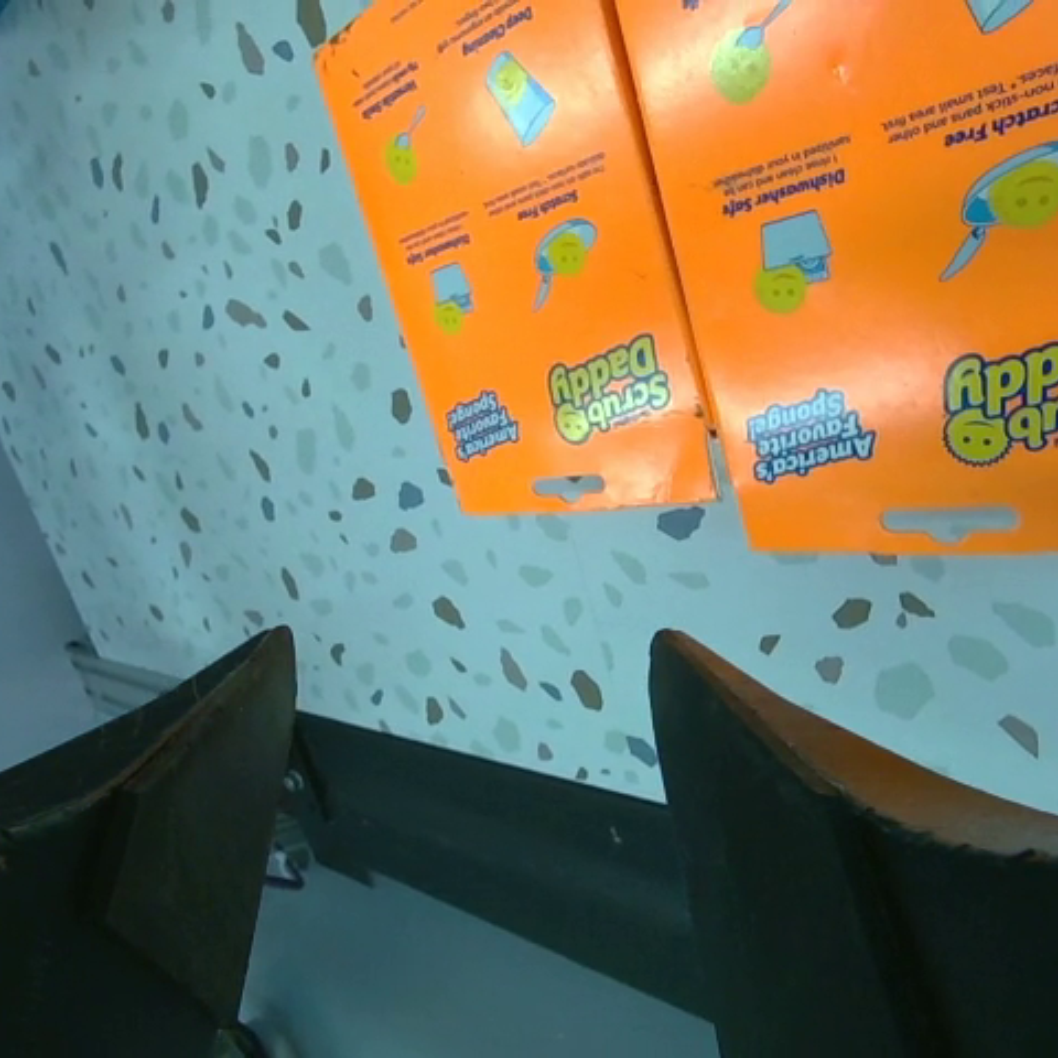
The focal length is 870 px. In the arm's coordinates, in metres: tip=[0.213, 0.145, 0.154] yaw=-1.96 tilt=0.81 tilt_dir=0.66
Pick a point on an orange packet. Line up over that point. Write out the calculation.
Orange packet: pixel (488, 126)
Going straight down, the gripper lands at: (753, 465)
Gap right in the picture ≈ -0.085 m
Gap up in the picture ≈ 0.073 m
Picture right, in the arm's axes = (cos(yaw), sin(yaw)) = (cos(-1.96), sin(-1.96)) = (-0.379, -0.925)
Picture up, in the arm's axes = (-sin(yaw), cos(yaw)) = (0.925, -0.379)
Move = gap right · picture right + gap up · picture up = -0.085 · (-0.379, -0.925) + 0.073 · (0.925, -0.379) = (0.100, 0.051) m
New position = tip + move = (0.213, 0.145) + (0.100, 0.051) = (0.313, 0.196) m
Length of the move = √(0.100² + 0.051²) = 0.112 m
Lined up already (within 0.02 m)? 0.112 ≥ 0.02, so no
